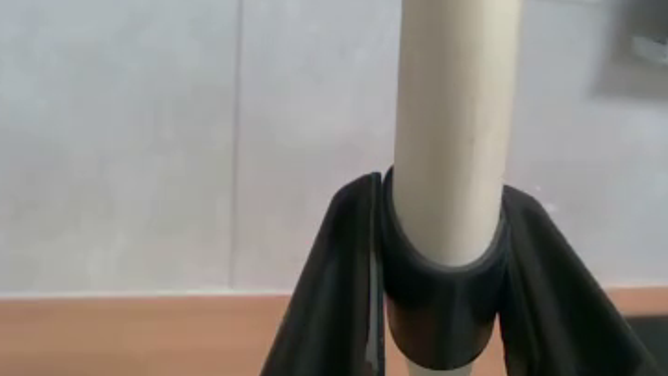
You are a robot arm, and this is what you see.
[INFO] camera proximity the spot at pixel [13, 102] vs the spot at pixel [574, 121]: The spot at pixel [13, 102].
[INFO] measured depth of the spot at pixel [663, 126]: 0.83 m.
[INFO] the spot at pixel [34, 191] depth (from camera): 0.72 m.
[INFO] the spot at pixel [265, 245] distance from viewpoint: 0.81 m.
